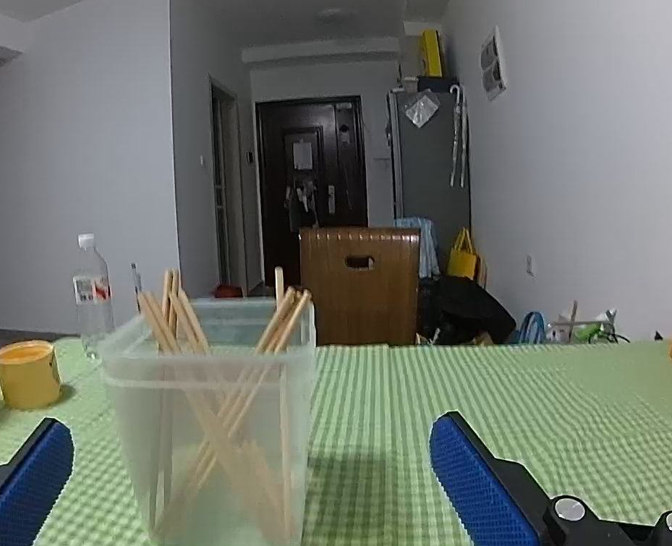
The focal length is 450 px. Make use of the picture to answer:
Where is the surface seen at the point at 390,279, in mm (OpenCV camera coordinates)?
(175, 20, 1413)

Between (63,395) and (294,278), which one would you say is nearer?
(63,395)

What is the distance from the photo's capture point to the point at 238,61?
420.5 cm

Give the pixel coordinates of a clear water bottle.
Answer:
[94, 291]

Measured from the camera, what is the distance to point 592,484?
361 millimetres

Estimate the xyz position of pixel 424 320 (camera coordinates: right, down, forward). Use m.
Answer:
(0.414, 0.215, 2.027)

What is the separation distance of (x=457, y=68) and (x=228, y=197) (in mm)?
2364

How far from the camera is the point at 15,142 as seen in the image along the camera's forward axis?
8.952 feet

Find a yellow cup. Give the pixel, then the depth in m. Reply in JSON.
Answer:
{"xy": [27, 371], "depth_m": 0.494}

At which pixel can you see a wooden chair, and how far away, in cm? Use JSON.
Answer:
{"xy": [359, 281], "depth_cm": 142.7}

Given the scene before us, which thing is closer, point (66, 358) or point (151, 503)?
point (151, 503)

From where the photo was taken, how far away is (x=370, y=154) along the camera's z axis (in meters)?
4.798

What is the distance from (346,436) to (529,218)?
176.5 centimetres

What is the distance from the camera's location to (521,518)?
0.071 metres

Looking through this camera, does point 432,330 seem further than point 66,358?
Yes

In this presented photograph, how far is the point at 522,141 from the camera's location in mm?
1945

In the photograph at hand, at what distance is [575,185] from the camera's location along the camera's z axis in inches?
56.23

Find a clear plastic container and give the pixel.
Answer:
(217,427)

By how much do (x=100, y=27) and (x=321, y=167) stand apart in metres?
2.814

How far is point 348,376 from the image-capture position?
0.674 m

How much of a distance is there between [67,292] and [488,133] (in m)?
3.114
